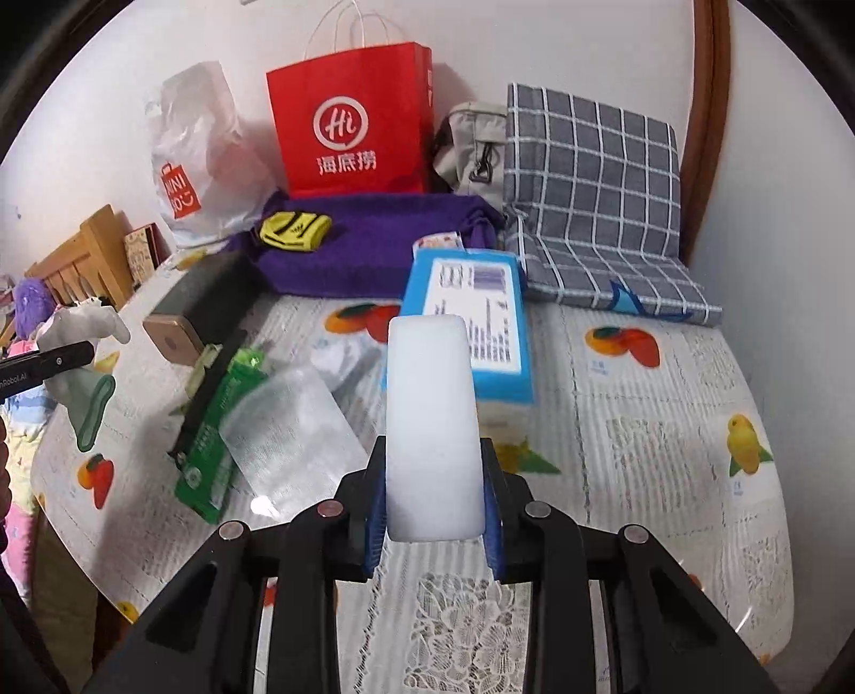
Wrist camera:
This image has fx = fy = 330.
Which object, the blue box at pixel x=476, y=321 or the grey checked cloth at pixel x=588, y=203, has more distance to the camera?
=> The grey checked cloth.
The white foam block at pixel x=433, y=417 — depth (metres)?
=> 0.097 metres.
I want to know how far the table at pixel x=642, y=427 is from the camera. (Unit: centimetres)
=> 22.1 centimetres.
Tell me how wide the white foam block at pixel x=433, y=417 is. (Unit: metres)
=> 0.028 metres.
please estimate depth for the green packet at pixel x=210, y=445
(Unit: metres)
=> 0.204 metres.
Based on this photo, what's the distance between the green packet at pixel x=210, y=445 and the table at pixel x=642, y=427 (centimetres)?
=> 33.6 centimetres.
